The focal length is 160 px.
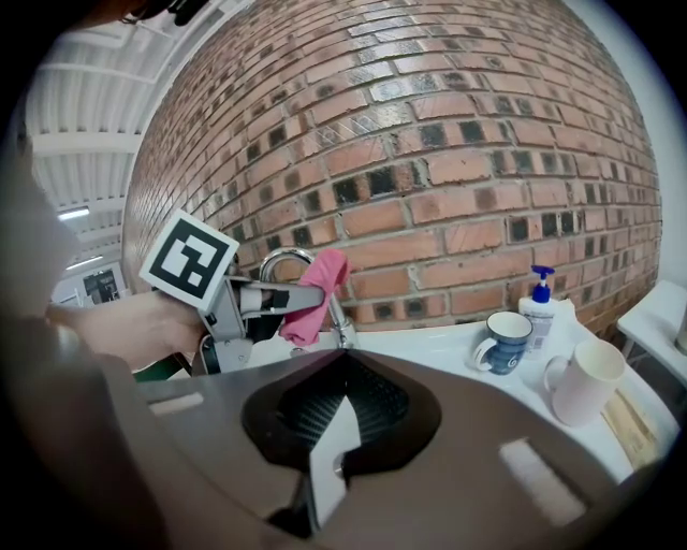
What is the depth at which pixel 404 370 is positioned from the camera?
0.074 m

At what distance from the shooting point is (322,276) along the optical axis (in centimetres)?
21.9

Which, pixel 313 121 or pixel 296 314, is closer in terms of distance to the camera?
pixel 296 314

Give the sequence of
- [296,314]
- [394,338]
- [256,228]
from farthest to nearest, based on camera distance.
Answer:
[256,228], [394,338], [296,314]

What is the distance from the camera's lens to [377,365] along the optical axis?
0.266 feet

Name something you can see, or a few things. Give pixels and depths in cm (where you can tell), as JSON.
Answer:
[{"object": "faucet", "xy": [280, 258], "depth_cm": 25.8}, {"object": "soap pump bottle", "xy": [539, 297]}, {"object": "blue mug", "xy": [506, 339]}, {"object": "white mug", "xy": [582, 392]}, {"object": "cloth", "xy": [330, 273], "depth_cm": 22.0}]

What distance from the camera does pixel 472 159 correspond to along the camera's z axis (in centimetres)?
20.1

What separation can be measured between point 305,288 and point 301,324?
44 mm

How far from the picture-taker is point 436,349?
274 millimetres

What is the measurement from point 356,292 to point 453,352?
22.6cm

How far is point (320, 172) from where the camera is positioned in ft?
0.936

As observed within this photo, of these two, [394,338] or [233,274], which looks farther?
[394,338]

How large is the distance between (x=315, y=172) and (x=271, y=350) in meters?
0.471

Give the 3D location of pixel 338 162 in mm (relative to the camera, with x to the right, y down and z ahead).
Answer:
(-13, -204, 270)

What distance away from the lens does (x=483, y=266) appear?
0.797 feet

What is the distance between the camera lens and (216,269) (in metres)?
0.110

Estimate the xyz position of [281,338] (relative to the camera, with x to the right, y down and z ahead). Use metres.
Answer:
(-0.181, 0.191, 0.424)

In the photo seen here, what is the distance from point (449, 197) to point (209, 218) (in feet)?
2.091
